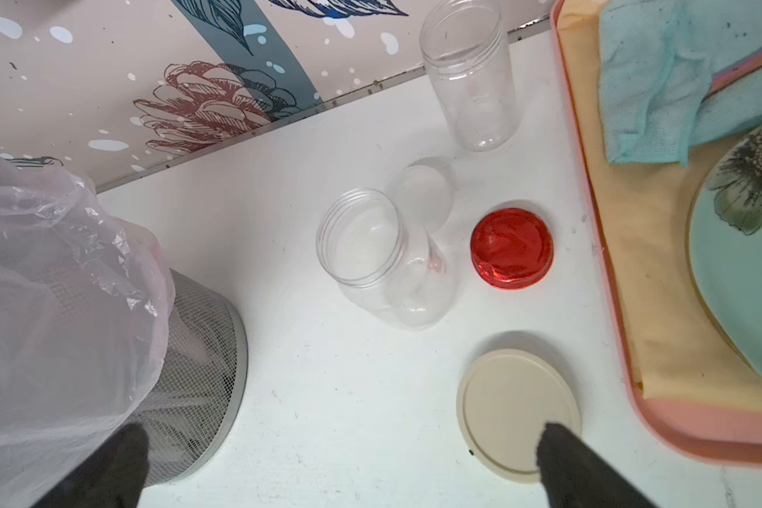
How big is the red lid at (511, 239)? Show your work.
Actual size: about 6.4 cm
Opposite edges: (508, 208), (516, 290)
Apparent size = sqrt((516 - 508)^2 + (290 - 208)^2) = 82 px
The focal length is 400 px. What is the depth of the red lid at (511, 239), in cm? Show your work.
Depth = focal length * actual size / apparent size = 400 * 6.4 / 82 = 31.2 cm
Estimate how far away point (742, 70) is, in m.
0.294
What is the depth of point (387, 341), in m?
0.354
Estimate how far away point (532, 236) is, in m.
0.320
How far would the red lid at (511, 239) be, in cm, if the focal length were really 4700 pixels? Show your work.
Depth = focal length * actual size / apparent size = 4700 * 6.4 / 82 = 366.8 cm
